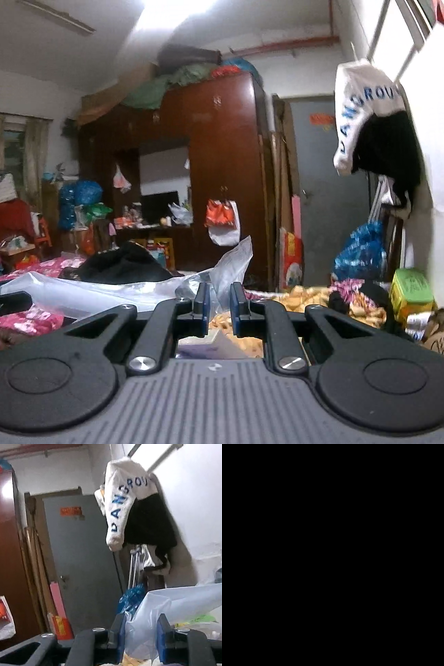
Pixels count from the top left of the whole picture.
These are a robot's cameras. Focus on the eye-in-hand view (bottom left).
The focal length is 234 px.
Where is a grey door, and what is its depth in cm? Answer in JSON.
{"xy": [81, 563], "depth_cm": 271.9}
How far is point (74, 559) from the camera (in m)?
2.69
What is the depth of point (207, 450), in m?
1.08
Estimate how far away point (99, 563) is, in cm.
282.2
